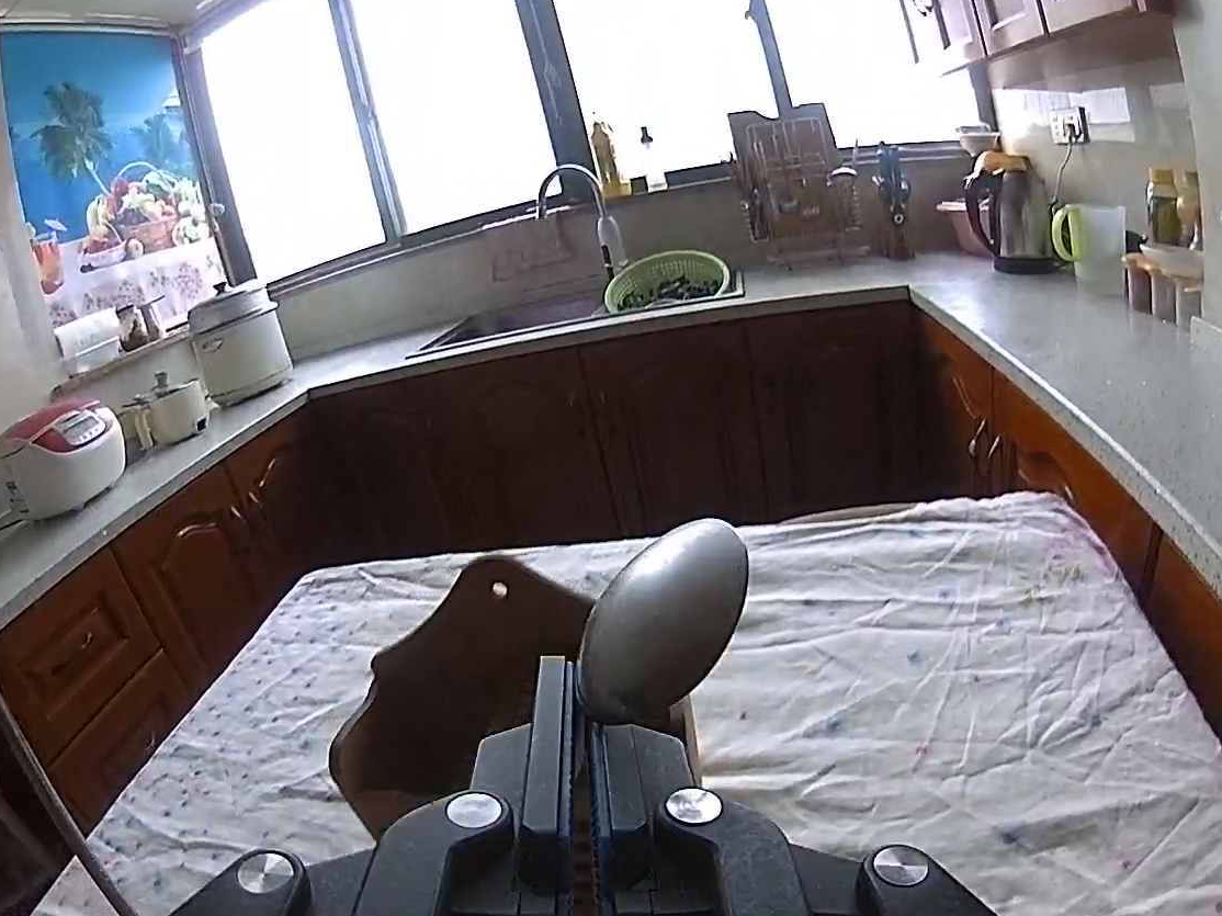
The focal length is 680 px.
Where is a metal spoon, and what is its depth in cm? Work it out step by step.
Pixel: (665, 619)
Edges: (591, 717), (734, 529)
Size in pixels = √((734 − 591)² + (717 − 529)²) = 236 px
Actual size ≈ 3.7 cm
Distance = focal length × actual size ÷ size in pixels = 680 × 3.7 ÷ 236 = 10.7 cm
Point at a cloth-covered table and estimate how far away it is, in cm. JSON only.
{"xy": [940, 680], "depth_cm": 38.1}
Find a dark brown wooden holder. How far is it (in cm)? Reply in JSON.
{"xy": [468, 658], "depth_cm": 29.6}
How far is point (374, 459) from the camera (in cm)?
166.7
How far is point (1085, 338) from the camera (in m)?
0.721
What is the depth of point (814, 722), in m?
0.385
